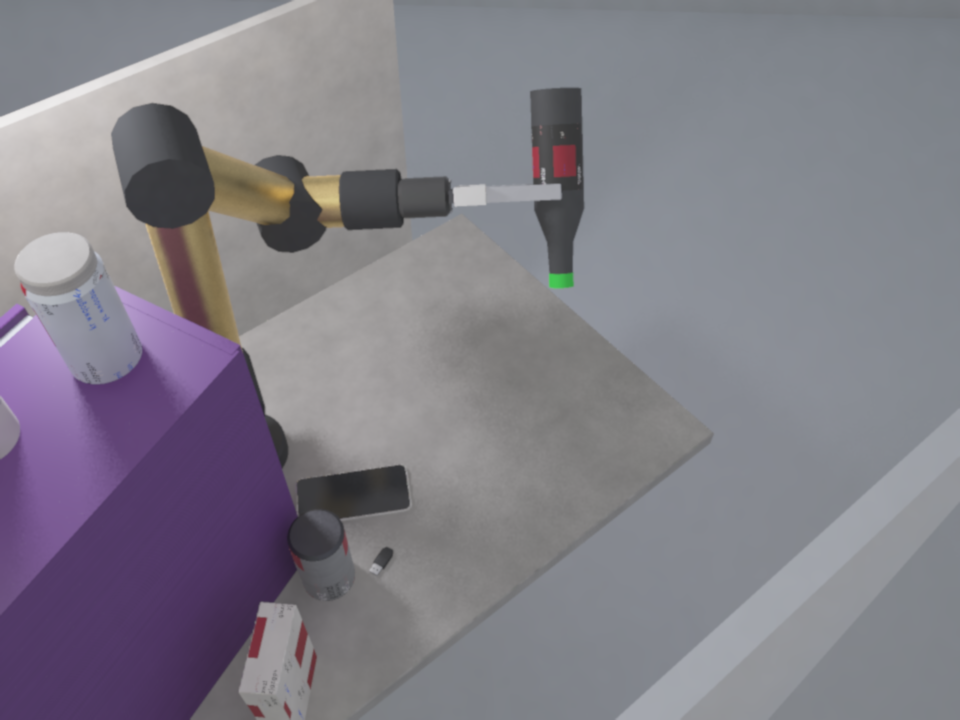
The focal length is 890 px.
1. What depth would a depth sensor at the camera report for the phone near 357,493? A rough figure will do. Don't use digits.
one thousand one hundred eighty-nine millimetres
2. What's the depth of the USB stick near 381,560 in this frame? A rough figure will do. Don't use digits.
one thousand one hundred thirty-one millimetres
3. In three-dimensional space, how far apart are the USB stick near 381,560 and the bottle near 561,169? A rough figure will do. Don't use digits.
five hundred thirty-one millimetres
